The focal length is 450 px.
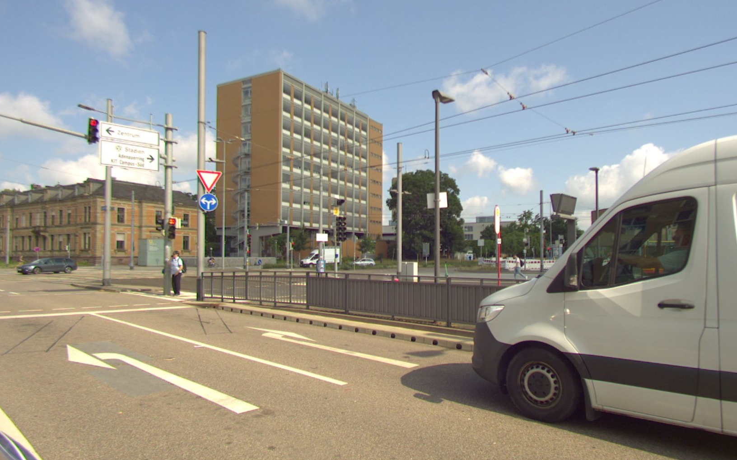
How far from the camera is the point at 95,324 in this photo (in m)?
10.2

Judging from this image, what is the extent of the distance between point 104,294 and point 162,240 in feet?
180

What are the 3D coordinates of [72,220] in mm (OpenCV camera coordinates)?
(-49546, -1412, 77202)

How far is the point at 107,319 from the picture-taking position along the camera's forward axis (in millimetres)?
11132

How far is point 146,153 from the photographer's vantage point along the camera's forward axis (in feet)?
51.2

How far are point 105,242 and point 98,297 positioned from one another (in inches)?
2453

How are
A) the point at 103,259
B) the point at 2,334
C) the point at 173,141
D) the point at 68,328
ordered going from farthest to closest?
the point at 103,259 > the point at 173,141 > the point at 68,328 > the point at 2,334

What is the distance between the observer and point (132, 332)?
917 cm

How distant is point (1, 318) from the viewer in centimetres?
1092

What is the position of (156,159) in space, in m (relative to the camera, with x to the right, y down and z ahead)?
(-7.30, -2.35, 15.85)

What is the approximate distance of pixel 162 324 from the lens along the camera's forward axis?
34.7 ft

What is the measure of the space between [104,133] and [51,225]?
3138 inches

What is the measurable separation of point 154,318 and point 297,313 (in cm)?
349

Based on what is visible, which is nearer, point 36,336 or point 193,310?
point 36,336

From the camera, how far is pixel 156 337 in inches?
338

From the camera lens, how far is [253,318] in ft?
38.7

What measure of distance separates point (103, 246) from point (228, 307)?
67.9 meters

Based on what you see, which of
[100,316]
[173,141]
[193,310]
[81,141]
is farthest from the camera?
[173,141]

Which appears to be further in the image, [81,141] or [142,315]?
[81,141]

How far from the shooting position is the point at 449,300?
337 inches

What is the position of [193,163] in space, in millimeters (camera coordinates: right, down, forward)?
(-6326, -2334, 16638)

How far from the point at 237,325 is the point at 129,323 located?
2469mm

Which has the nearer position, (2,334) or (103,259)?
(2,334)
